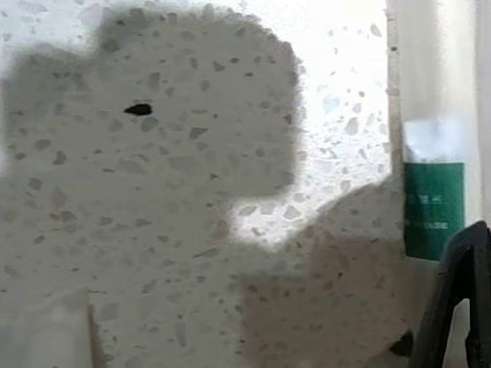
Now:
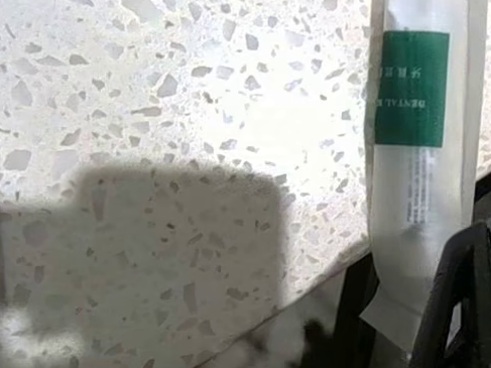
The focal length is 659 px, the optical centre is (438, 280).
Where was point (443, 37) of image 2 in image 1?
[458, 166]
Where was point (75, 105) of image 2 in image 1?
[147, 260]
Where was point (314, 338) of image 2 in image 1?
hidden
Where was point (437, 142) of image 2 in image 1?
hidden
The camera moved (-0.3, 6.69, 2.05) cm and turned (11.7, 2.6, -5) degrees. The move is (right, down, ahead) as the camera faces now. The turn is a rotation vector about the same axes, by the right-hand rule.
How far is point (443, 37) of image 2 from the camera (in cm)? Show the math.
Same point in image 1: (458, 166)
Lens distortion: small
Corrected for the turn = (458, 166) rotated by (-11.7, -2.6, 5) degrees = (432, 302)
Parallax in y = 302 − 37 = 265 px
Pixels from centre = 302 − 280 = 22 px
Depth = (focal length × move down − pixels from centre × move ahead) ÷ parallax = (659 × 6.69 − 22 × 2.05) ÷ 265 = (4408.71 − 45.1) ÷ 265 = 4363.61 ÷ 265 = 16.5 cm
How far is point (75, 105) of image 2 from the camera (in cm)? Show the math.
Same point in image 1: (147, 260)
Lens distortion: small
Corrected for the turn = (147, 260) rotated by (-11.7, -2.6, 5) degrees = (104, 369)
Parallax in y = 369 − 105 = 264 px
Pixels from centre = 369 − 280 = 89 px
Depth = (focal length × move down − pixels from centre × move ahead) ÷ parallax = (659 × 6.69 − 89 × 2.05) ÷ 264 = (4408.71 − 182.45) ÷ 264 = 4226.26 ÷ 264 = 16.0 cm
